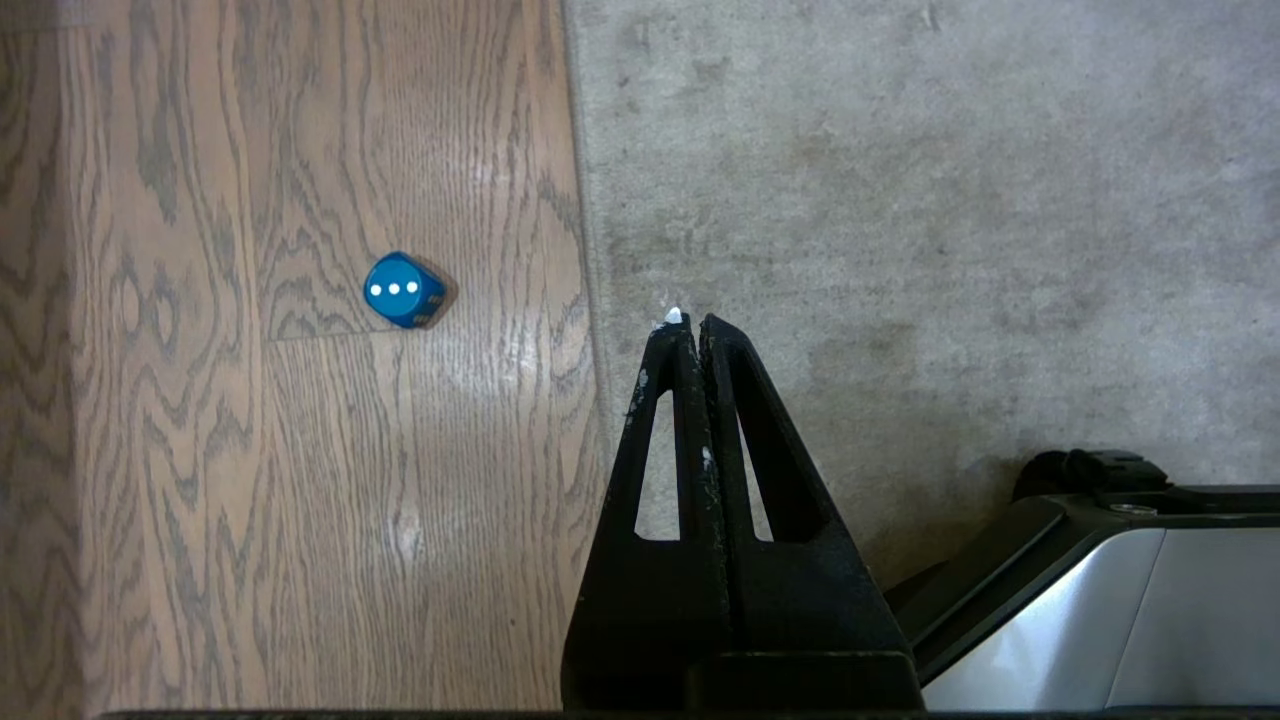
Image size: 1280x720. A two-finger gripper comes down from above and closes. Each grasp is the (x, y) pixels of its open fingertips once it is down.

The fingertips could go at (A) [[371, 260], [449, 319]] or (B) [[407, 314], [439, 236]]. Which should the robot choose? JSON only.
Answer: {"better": "A", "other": "finger_hits_object"}

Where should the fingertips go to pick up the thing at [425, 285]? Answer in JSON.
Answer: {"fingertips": [[399, 332], [419, 253]]}

